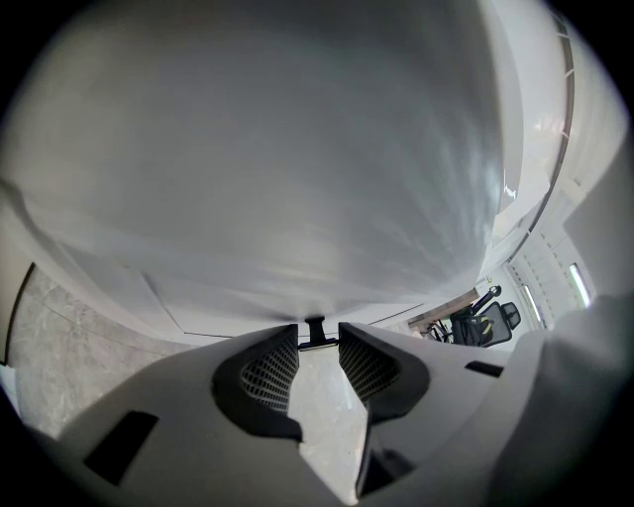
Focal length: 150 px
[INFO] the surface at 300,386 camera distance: 0.50 m.
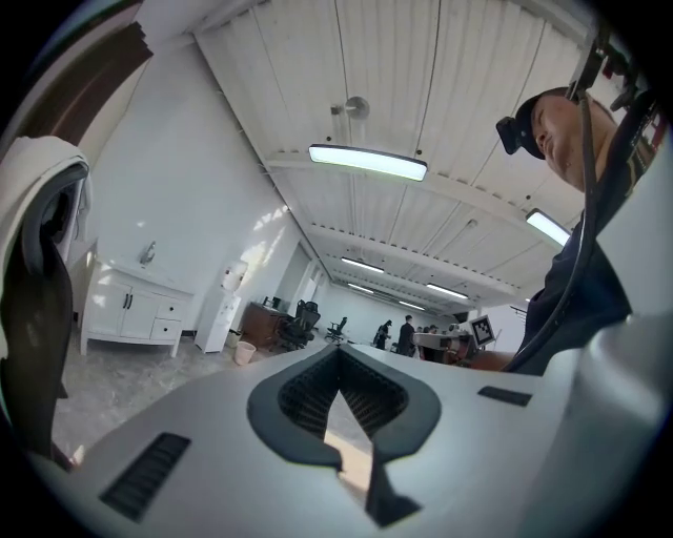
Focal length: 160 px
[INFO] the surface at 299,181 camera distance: 2.52 m.
